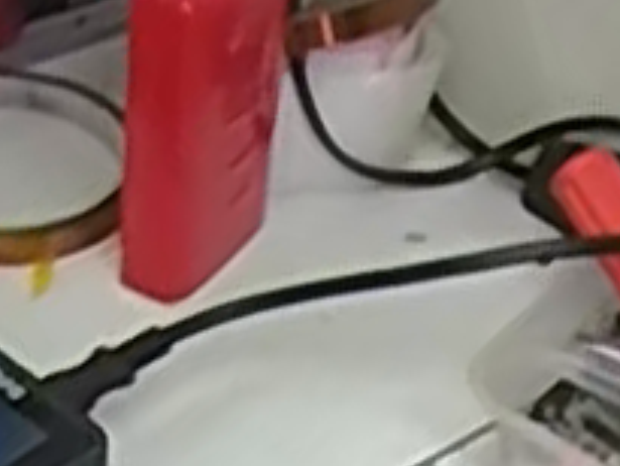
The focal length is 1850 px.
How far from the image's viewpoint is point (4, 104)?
59.9 centimetres

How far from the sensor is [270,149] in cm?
55.6

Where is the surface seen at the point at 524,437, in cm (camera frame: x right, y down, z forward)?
(5.6, 5.3, 48.4)

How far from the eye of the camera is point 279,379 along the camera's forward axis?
505 millimetres

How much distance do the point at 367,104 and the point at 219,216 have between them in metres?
0.066

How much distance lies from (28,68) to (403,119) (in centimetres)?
13.5

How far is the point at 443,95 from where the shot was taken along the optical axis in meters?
0.603

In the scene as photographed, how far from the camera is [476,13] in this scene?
23.28 inches

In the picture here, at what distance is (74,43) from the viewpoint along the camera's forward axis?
637mm

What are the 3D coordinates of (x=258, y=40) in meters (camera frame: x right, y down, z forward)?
(-0.014, -0.052, 0.503)

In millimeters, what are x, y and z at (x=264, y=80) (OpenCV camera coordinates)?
(-13, -43, 525)

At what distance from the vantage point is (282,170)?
1.856 feet

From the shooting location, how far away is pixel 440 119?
60.7cm

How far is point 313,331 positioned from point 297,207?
0.252 ft

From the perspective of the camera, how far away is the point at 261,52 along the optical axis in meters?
0.508

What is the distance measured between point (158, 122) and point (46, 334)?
7.5 cm

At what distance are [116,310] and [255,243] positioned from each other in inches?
2.05

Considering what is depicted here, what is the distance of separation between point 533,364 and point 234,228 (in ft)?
0.336
